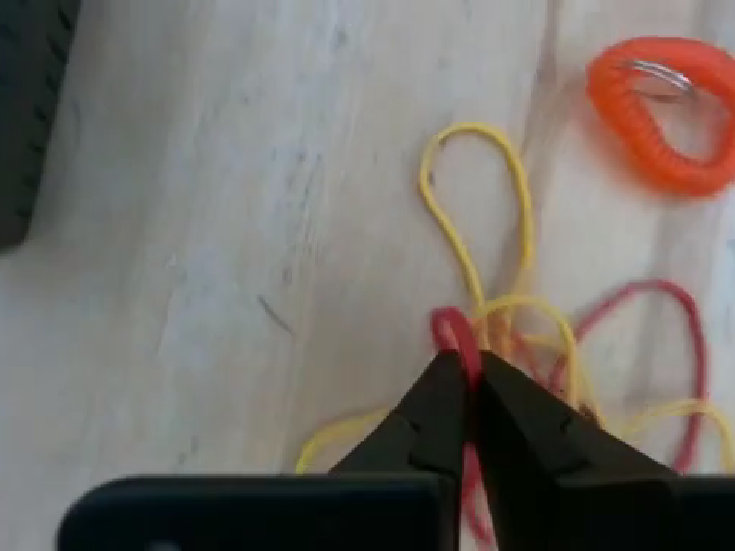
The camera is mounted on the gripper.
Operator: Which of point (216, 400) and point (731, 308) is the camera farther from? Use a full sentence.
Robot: Seen from the camera, of point (216, 400) and point (731, 308) the further one is point (731, 308).
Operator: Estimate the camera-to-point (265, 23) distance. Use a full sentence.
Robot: From the lens, point (265, 23) is about 14.0 cm away.
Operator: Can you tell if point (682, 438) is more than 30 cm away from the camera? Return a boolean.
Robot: false
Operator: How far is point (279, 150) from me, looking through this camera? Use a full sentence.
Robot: Measured from the camera, point (279, 150) is 13.9 cm away.
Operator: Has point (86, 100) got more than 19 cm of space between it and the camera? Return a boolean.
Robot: false
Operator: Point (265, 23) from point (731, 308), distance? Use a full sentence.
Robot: The actual distance between point (265, 23) and point (731, 308) is close to 17.2 cm.
